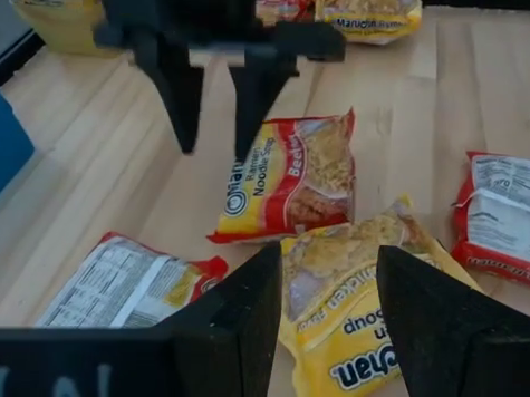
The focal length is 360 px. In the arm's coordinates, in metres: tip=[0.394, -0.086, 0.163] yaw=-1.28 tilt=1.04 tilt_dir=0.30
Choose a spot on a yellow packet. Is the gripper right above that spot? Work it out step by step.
Yellow packet: at (373, 18)
Going straight down, the gripper lands at: (322, 375)
Error right in the picture ≈ 0.071 m
Error up in the picture ≈ 0.379 m
Picture right, in the arm's axes = (cos(yaw), sin(yaw)) = (cos(-1.28), sin(-1.28)) = (0.287, -0.958)
Picture up, in the arm's axes = (-sin(yaw), cos(yaw)) = (0.958, 0.287)
Move = error right × picture right + error up × picture up = 0.071 × (0.287, -0.958) + 0.379 × (0.958, 0.287) = (0.383, 0.041) m
Target = tip + move = (0.394, -0.086) + (0.383, 0.041) = (0.777, -0.045) m
Distance to move = √(0.383² + 0.041²) = 0.385 m
Lined up (within 0.02 m)? 0.385 ≥ 0.02, so no
